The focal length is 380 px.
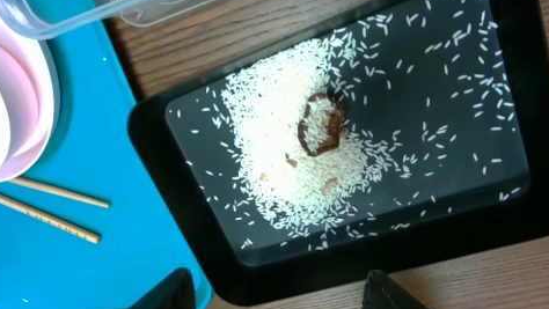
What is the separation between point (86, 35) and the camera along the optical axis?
0.959ft

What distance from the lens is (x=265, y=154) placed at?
0.990ft

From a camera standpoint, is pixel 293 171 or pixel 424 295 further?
pixel 424 295

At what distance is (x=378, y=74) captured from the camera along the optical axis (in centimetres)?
26.7

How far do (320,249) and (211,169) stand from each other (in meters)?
0.116

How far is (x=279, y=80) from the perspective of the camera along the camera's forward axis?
27.9 centimetres

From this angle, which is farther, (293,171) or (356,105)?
(293,171)

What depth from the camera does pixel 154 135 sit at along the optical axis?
0.293 metres

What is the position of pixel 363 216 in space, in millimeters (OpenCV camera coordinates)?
(73, 51, 309)

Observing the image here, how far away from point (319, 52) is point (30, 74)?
23.2 cm

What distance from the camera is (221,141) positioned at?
1.000ft

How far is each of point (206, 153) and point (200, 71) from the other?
67mm

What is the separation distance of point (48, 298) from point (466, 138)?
438 millimetres

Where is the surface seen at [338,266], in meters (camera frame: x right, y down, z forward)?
(0.052, 0.092, 0.307)

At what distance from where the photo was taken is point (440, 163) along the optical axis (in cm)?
28.3

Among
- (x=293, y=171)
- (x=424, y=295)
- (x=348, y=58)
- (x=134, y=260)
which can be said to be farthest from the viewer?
(x=134, y=260)

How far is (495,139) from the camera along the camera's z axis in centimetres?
27.1

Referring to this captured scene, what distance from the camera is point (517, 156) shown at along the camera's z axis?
273 mm

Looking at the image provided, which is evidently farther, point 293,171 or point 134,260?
point 134,260

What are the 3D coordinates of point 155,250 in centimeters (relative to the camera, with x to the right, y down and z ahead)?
(-11.3, 9.1, 35.7)

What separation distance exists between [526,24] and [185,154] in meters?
0.255

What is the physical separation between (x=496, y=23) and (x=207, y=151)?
227mm

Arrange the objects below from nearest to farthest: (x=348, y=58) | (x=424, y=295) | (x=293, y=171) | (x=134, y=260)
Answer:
(x=348, y=58)
(x=293, y=171)
(x=424, y=295)
(x=134, y=260)
